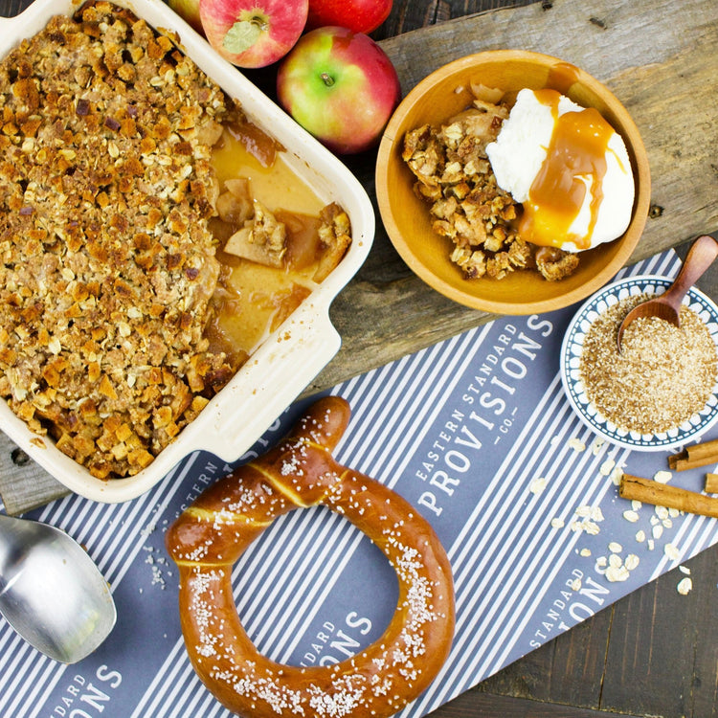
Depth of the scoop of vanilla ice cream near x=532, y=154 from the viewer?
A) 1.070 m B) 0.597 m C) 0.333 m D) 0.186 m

B

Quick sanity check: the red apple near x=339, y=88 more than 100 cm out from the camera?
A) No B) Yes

A

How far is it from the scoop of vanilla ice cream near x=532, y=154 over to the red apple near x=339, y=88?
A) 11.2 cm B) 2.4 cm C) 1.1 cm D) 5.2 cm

A

